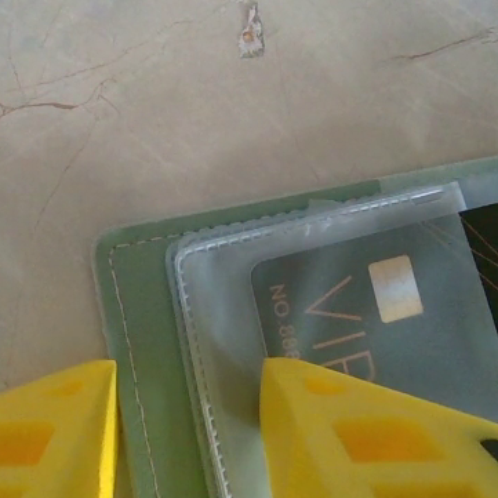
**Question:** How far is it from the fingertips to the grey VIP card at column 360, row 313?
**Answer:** Approximately 34 millimeters.

